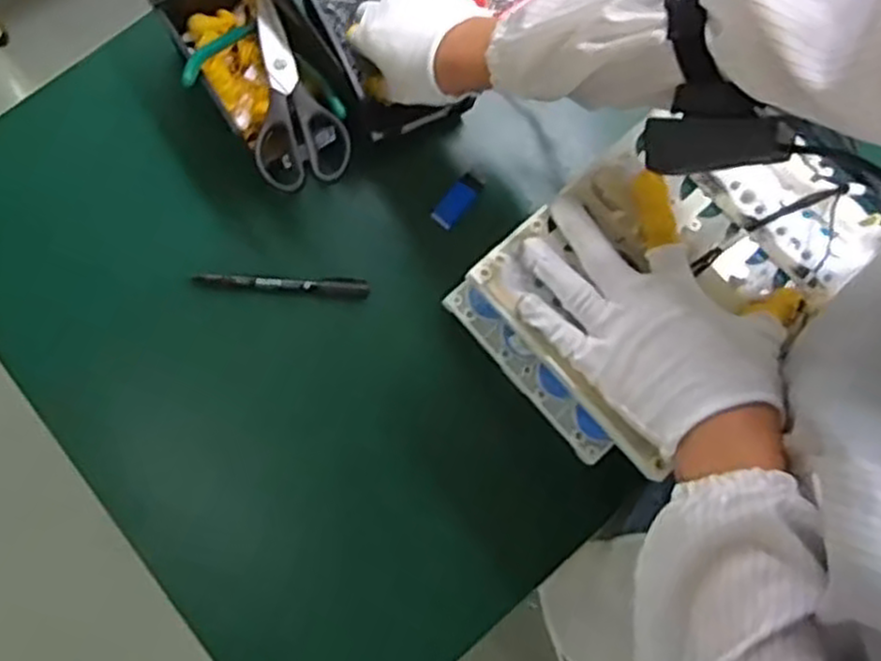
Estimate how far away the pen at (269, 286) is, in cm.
63.0
